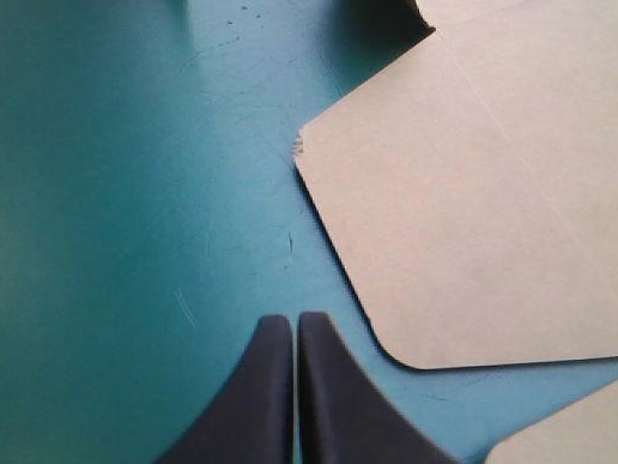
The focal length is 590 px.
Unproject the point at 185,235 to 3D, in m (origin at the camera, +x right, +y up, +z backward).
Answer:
(-0.055, -0.002, -0.261)

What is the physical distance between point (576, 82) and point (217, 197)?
0.192 meters

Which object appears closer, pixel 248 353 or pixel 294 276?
pixel 248 353

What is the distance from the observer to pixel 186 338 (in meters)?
0.243

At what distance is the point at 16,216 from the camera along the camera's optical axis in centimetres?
26.2

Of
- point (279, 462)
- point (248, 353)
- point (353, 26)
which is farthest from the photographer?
point (353, 26)

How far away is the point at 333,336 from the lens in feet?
0.346

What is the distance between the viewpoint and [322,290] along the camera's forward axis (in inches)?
10.00

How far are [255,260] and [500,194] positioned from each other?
0.383ft

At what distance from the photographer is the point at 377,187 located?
0.905 feet

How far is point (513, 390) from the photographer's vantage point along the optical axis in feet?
0.791

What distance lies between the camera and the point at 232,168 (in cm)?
27.7

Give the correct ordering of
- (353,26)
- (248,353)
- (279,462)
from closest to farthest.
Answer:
(279,462)
(248,353)
(353,26)

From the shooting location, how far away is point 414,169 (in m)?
0.281

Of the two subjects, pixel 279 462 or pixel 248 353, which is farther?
pixel 248 353

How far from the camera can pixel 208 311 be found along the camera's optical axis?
0.248 m

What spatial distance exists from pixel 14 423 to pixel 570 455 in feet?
0.685

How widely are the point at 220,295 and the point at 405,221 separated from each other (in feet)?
0.291

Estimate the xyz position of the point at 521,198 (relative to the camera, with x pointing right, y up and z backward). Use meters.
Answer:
(0.098, 0.016, -0.277)

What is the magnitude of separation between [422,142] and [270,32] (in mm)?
102

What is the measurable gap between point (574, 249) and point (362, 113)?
4.52 inches

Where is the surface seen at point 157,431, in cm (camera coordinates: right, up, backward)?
(-5.7, -7.5, -22.8)

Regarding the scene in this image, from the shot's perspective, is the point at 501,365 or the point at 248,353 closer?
the point at 248,353
